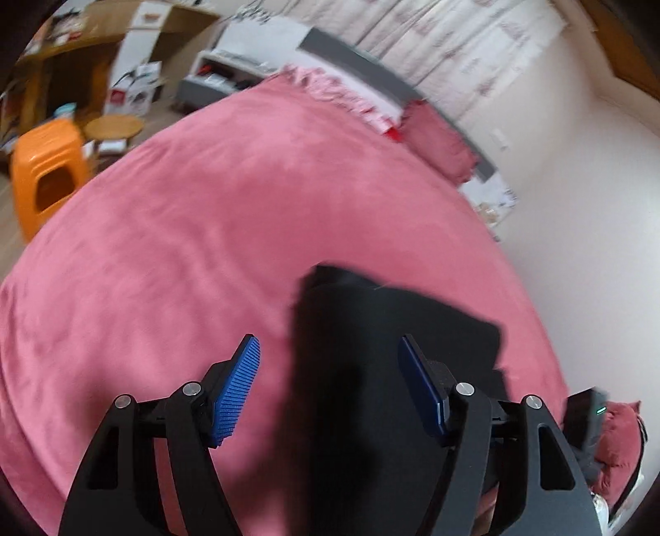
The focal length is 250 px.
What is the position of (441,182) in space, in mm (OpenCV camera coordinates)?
(675, -569, 1381)

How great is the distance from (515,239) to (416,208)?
206.3cm

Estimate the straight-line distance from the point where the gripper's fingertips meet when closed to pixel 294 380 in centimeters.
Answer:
7.1

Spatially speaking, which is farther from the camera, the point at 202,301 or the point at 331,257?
the point at 331,257

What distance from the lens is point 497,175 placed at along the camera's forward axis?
1.815 m

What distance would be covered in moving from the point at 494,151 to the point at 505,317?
6.327 feet

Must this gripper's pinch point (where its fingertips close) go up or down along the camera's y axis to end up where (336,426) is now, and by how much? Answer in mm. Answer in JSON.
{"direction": "down", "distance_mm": 64}

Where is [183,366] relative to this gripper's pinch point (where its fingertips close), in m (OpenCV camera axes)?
(-0.096, 0.025, 0.008)

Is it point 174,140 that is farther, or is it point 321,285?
point 174,140

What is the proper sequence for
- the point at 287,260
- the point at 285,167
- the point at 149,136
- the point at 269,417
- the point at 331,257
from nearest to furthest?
the point at 269,417
the point at 287,260
the point at 331,257
the point at 285,167
the point at 149,136

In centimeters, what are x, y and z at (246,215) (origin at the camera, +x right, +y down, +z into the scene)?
(-8.9, -6.3, 25.3)

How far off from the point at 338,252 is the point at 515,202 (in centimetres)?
259.5

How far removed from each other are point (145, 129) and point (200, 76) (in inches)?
19.65

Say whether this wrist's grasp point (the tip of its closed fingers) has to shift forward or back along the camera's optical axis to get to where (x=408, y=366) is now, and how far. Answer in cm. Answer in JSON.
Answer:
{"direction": "back", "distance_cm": 3.3}

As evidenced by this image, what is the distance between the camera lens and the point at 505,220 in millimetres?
2116

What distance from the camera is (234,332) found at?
0.578 ft

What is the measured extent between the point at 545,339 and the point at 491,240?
606 mm

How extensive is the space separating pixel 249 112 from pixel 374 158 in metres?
0.399

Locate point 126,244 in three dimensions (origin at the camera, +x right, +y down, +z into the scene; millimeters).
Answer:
(-168, -25, 157)

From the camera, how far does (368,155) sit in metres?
0.684

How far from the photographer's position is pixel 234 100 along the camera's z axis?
47.0 centimetres

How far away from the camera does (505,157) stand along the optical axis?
1750 mm

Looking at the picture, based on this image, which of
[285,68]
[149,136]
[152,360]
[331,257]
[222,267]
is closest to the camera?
[152,360]

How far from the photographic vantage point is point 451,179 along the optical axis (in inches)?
66.48

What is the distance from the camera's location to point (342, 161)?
0.510 meters

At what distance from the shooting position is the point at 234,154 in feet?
1.028
